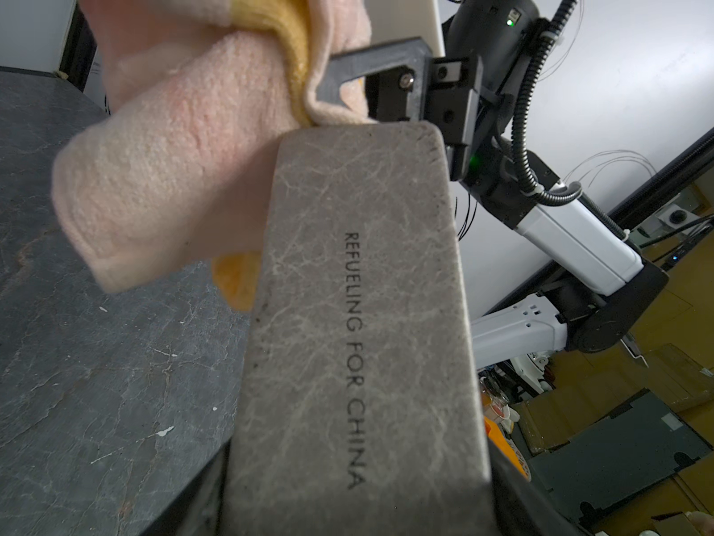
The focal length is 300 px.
Prompt: Is pixel (385, 496) out past 1.4 inches from the camera?
Response: yes

Prompt: depth from camera for pixel (131, 399)
No need to be exact. Write numbers in words.
Response: twelve inches

Prompt: By how much does the camera's distance to pixel (628, 229) exceed its distance to pixel (37, 136)? No need to be exact. Write numbers in words.
Response: seven inches

Prompt: Estimate the camera's range to the eyeglass case near (360, 324). No need to be exact. Write numbers in words.
Response: four inches

Prompt: Let me know the depth of pixel (34, 182). No need to be exact. Write numbers in words.
Response: fifteen inches

Prompt: which of the cloth near (157, 186) and pixel (584, 275) does the camera see from farther away
Response: pixel (584, 275)

Prompt: how about pixel (459, 289), is it farther than 6 inches from the camera
Response: no

